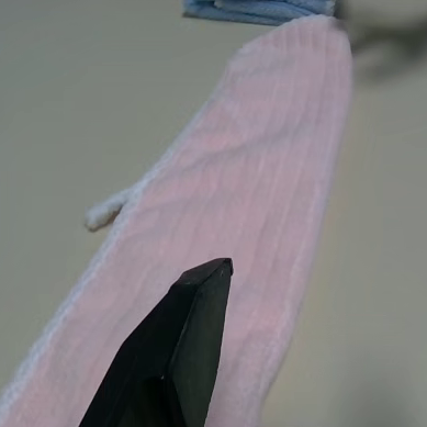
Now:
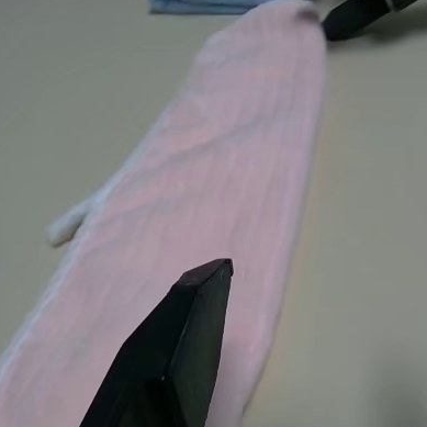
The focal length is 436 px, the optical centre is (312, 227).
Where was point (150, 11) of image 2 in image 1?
[184, 14]
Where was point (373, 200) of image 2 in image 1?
[393, 212]
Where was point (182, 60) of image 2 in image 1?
[215, 65]
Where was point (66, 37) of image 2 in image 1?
[104, 34]
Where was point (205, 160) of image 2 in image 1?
[237, 163]
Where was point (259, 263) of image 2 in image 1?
[285, 262]
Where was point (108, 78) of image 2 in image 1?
[144, 76]
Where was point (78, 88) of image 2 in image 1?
[115, 83]
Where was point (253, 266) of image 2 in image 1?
[279, 264]
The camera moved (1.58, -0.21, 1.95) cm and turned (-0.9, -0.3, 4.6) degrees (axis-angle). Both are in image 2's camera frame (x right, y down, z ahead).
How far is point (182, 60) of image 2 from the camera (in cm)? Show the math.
Match in image 1: (215, 65)
Lens distortion: small
Corrected for the turn = (215, 65) rotated by (0.9, 0.3, -4.6) degrees = (204, 66)
Shift in x = 204 − 182 = 22 px
Pixels from centre = 204 − 312 = -108 px
Depth = (focal length × move right − pixels from centre × move ahead) ÷ shift = (436 × 1.58 − (-108) × 1.95) ÷ 22 = (688.88 − (-210.6)) ÷ 22 = 899.48 ÷ 22 = 40.9 cm
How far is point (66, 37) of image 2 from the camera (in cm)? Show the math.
Match in image 1: (104, 34)
Lens distortion: small
Corrected for the turn = (104, 34) rotated by (0.9, 0.3, -4.6) degrees = (90, 44)
Shift in x = 90 − 66 = 24 px
Pixels from centre = 90 − 312 = -222 px
Depth = (focal length × move right − pixels from centre × move ahead) ÷ shift = (436 × 1.58 − (-222) × 1.95) ÷ 24 = (688.88 − (-432.9)) ÷ 24 = 1121.78 ÷ 24 = 46.7 cm
